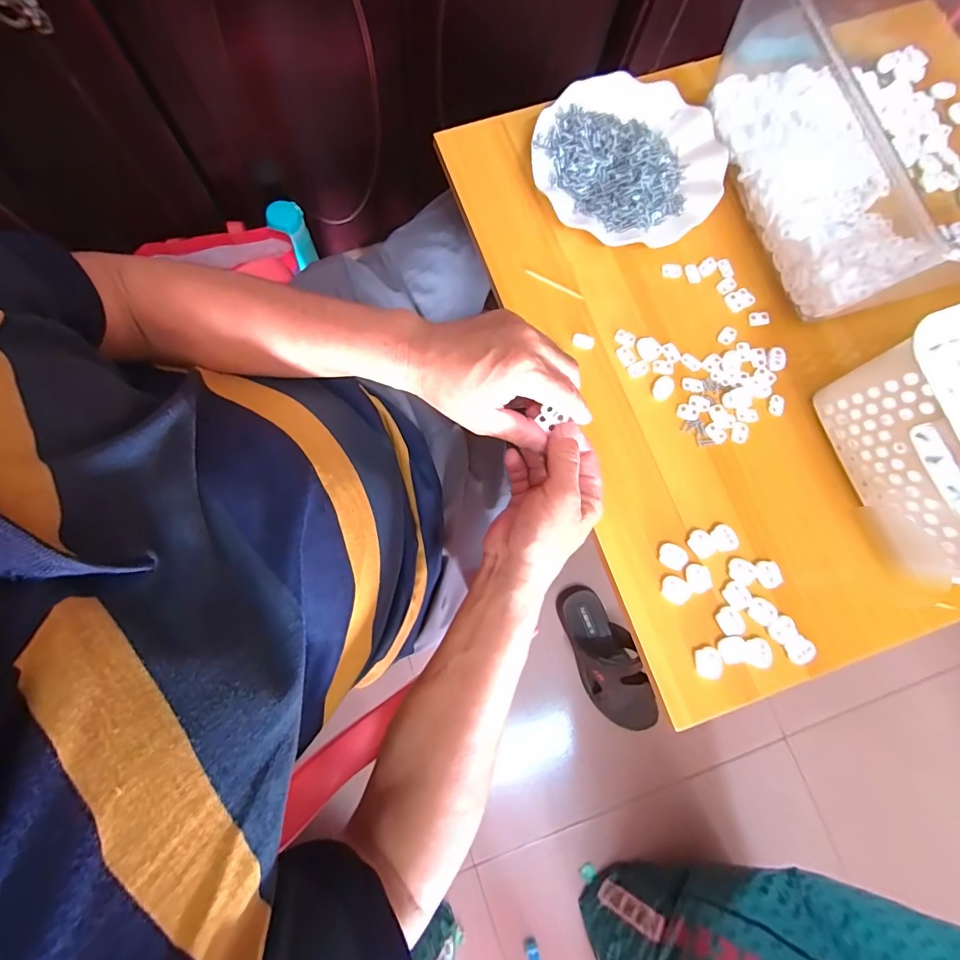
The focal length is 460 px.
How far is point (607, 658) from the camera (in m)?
0.77
